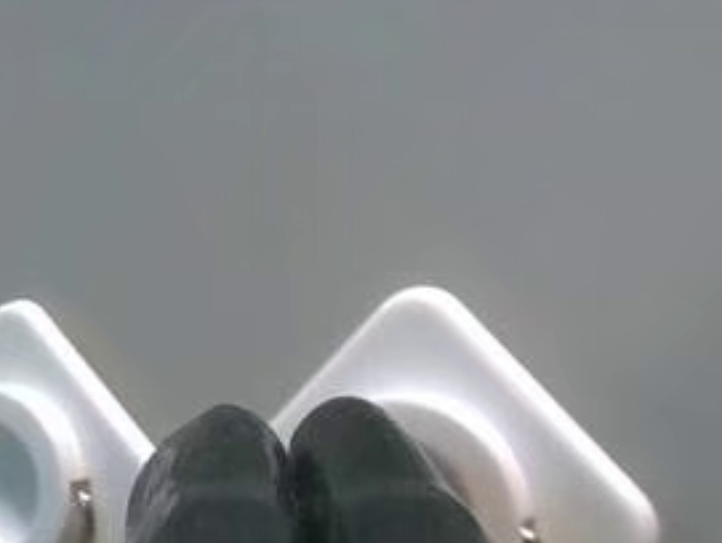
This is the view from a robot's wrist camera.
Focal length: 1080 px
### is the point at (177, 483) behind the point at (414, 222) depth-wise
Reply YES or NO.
NO.

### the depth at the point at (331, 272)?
About 4.6 inches.

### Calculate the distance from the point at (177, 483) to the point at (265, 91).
About 2.0 inches.

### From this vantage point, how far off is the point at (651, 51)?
About 4.1 inches.

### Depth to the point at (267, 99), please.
About 4.8 inches.

